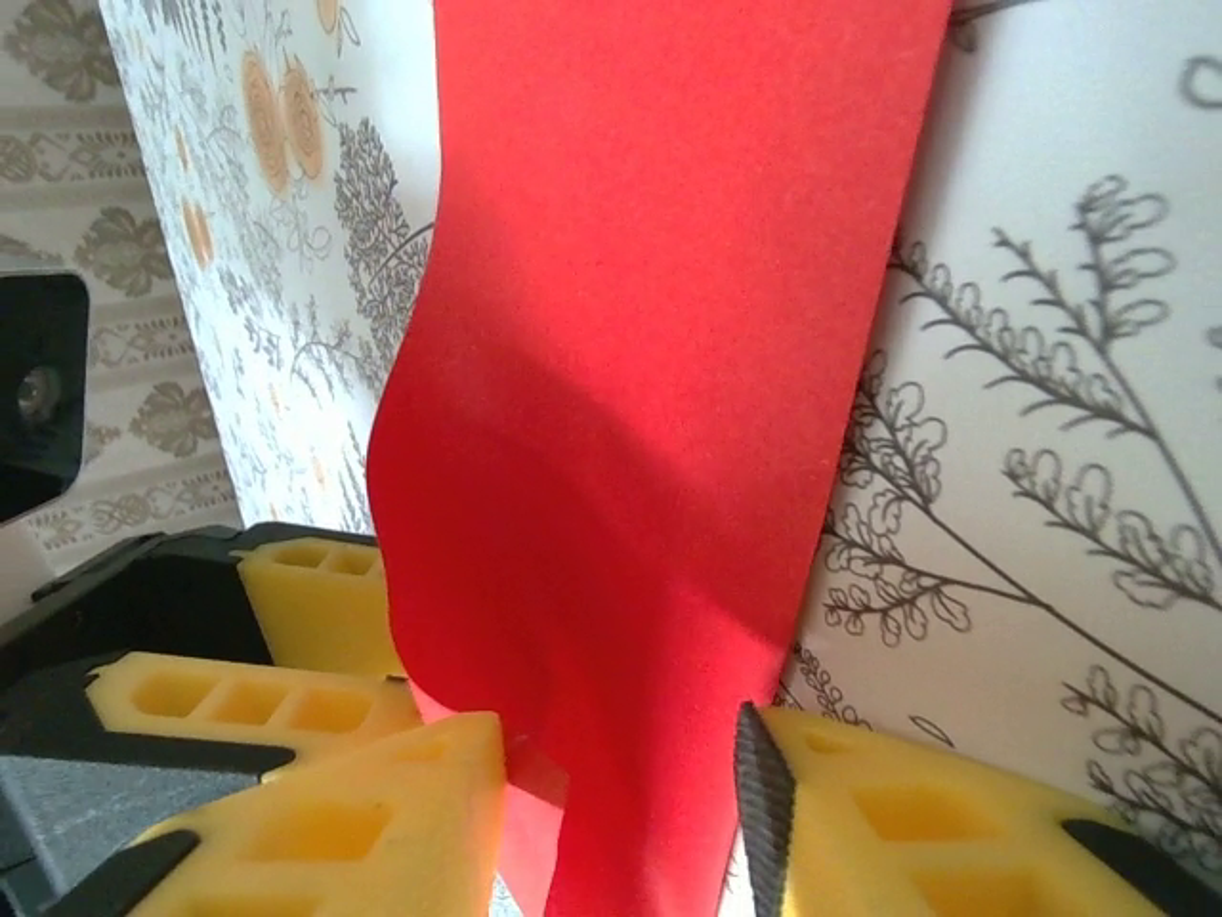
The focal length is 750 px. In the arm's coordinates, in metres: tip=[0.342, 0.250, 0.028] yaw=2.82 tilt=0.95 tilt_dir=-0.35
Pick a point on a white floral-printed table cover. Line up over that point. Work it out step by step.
White floral-printed table cover: at (1016, 610)
Going straight down, the gripper lands at: (715, 692)
Gap right in the picture ≈ 0.034 m
Gap up in the picture ≈ 0.030 m
Picture right, in the arm's axes = (cos(yaw), sin(yaw)) = (cos(2.82), sin(2.82)) = (-0.949, 0.316)
Picture up, in the arm's axes = (-sin(yaw), cos(yaw)) = (-0.316, -0.949)
Move = gap right × picture right + gap up × picture up = 0.034 × (-0.949, 0.316) + 0.030 × (-0.316, -0.949) = (-0.042, -0.018) m
Goal = tip + move = (0.342, 0.250) + (-0.042, -0.018) = (0.300, 0.232) m
Distance to move = √((-0.042)² + (-0.018)²) = 0.046 m
Lined up already (within 0.02 m)? 0.046 ≥ 0.02, so no
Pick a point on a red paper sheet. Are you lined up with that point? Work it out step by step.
Red paper sheet: at (608, 430)
Going straight down, the gripper lands at: (715, 692)
Gap right in the picture ≈ -0.024 m
Gap up in the picture ≈ 0.030 m
Picture right, in the arm's axes = (cos(yaw), sin(yaw)) = (cos(2.82), sin(2.82)) = (-0.949, 0.316)
Picture up, in the arm's axes = (-sin(yaw), cos(yaw)) = (-0.316, -0.949)
Move = gap right × picture right + gap up × picture up = -0.024 × (-0.949, 0.316) + 0.030 × (-0.316, -0.949) = (0.013, -0.036) m
Goal = tip + move = (0.342, 0.250) + (0.013, -0.036) = (0.355, 0.214) m
Distance to move = √(0.013² + (-0.036)²) = 0.038 m
Lined up (within 0.02 m)? 0.038 ≥ 0.02, so no
